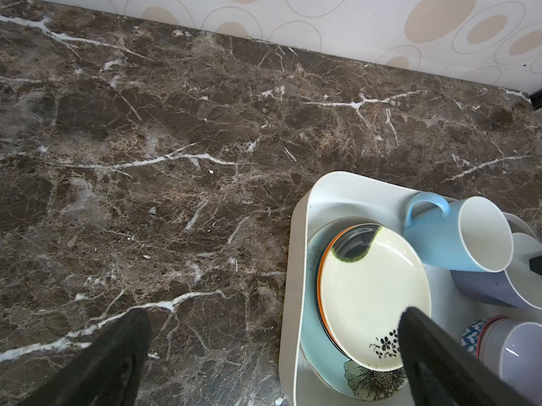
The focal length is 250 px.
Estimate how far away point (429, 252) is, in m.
0.333
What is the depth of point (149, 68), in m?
0.356
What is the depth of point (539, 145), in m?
0.559
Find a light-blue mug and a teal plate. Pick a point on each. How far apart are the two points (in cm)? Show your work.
Light-blue mug: at (458, 235), depth ≈ 28.7 cm
Teal plate: at (365, 384), depth ≈ 29.5 cm
Gap in the image plane ≈ 19.4 cm
Depth gap = 29.5 - 28.7 = 0.8 cm
Distance = √(gap in the image plane² + depth gap²) = √(19.4² + 0.8²) = 19.4 cm
